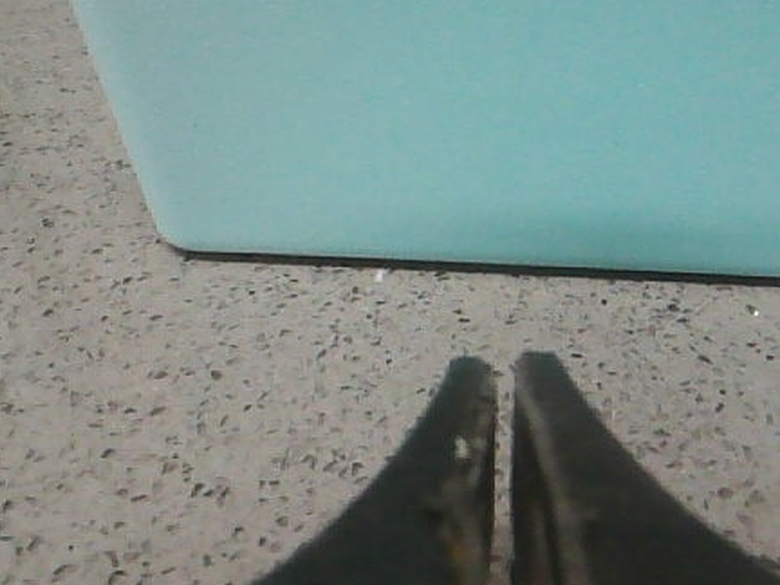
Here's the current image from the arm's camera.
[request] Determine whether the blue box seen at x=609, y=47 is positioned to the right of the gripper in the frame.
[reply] Yes
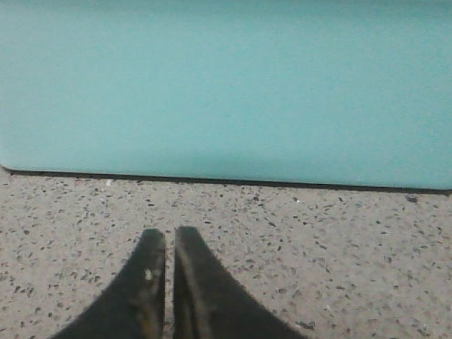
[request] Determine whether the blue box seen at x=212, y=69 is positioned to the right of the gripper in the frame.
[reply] Yes
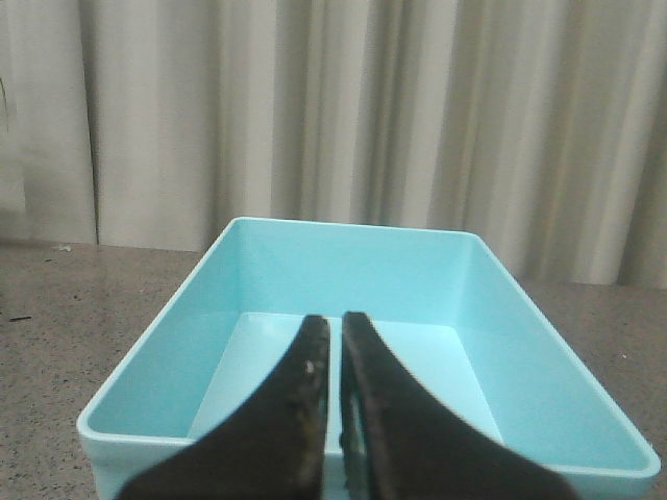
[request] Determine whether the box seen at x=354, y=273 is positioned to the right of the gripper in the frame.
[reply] Yes
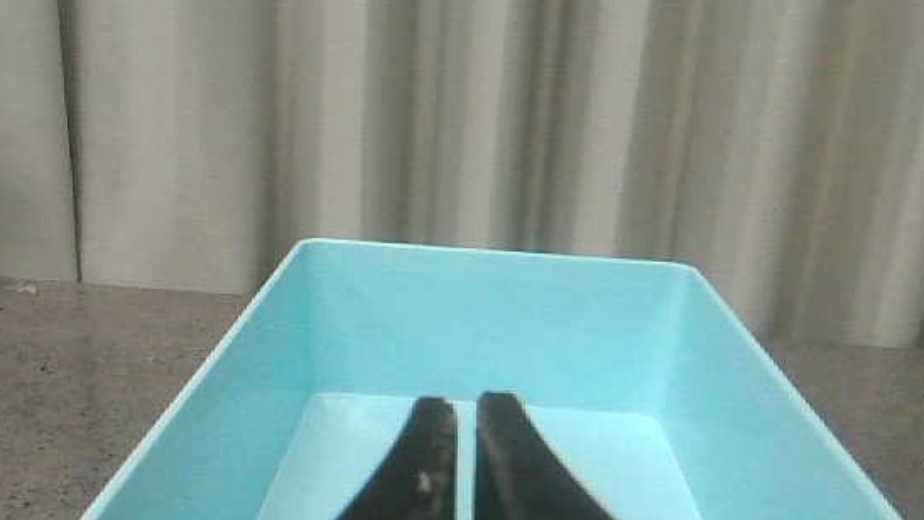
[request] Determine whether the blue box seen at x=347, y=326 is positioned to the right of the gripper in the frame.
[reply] No
